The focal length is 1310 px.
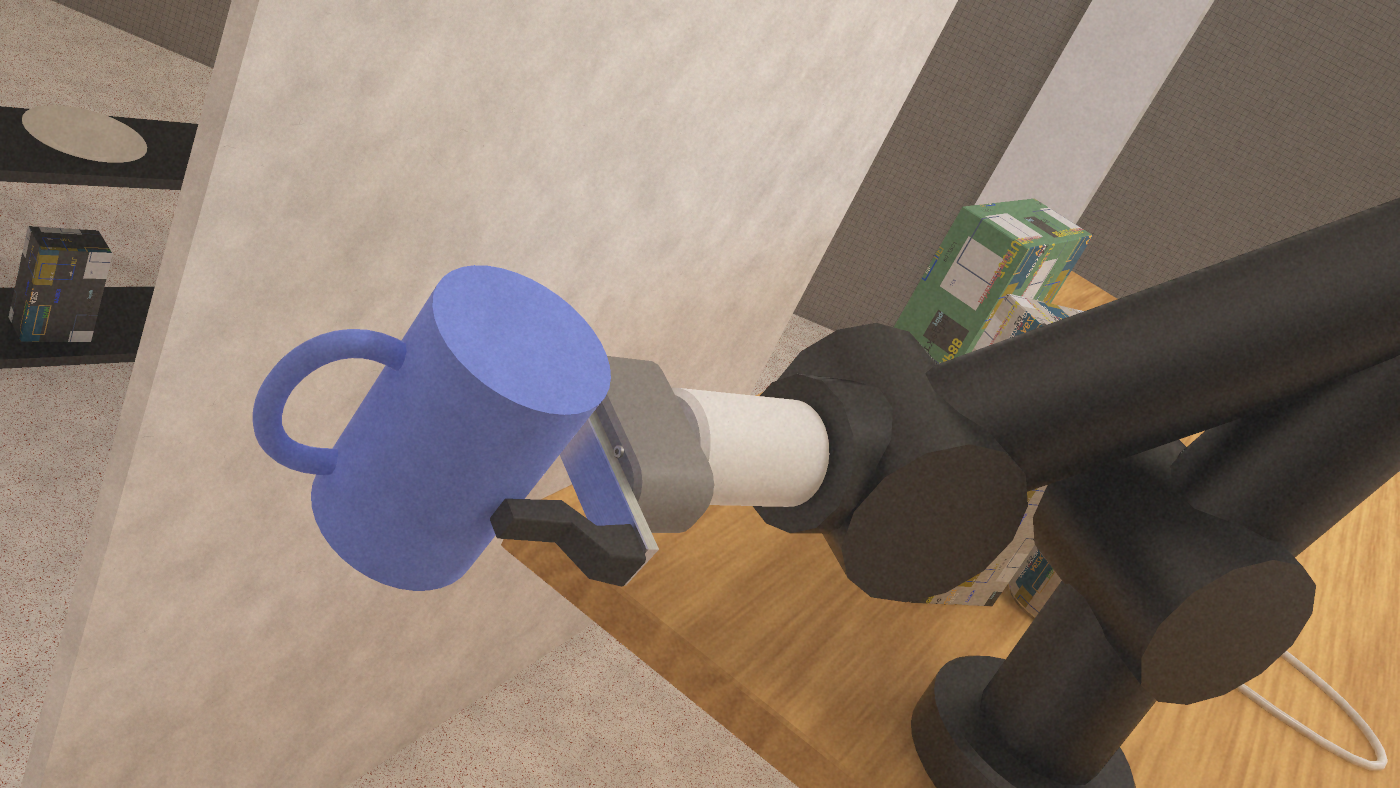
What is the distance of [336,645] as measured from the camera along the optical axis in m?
1.339

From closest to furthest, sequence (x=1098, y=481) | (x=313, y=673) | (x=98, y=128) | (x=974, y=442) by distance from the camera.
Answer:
(x=974, y=442) → (x=1098, y=481) → (x=313, y=673) → (x=98, y=128)

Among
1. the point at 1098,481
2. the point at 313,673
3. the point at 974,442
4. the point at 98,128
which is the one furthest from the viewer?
the point at 98,128

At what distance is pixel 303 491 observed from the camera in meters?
1.109

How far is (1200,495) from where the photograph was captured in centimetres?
63.2

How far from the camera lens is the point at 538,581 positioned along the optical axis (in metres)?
1.730

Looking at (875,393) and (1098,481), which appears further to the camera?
(1098,481)

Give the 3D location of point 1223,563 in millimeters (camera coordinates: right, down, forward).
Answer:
(241, 78, 602)

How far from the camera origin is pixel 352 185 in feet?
3.020

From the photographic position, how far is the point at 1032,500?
83.4cm

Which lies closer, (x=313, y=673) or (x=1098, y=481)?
(x=1098, y=481)

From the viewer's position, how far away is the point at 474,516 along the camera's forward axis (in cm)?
46.7

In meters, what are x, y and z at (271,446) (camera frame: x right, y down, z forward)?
(-0.152, 0.019, 0.465)

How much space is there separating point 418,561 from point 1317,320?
40.8cm

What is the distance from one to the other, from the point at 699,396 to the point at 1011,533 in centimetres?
18.5

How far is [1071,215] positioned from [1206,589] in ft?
8.810

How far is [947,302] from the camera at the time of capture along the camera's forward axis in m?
0.973

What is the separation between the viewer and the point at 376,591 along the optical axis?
4.401 ft

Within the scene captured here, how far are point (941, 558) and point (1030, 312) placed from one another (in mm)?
230

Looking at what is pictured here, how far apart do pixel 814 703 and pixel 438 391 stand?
0.363m

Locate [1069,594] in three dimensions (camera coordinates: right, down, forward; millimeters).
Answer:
(191, 103, 675)

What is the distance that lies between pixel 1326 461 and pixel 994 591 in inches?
11.91
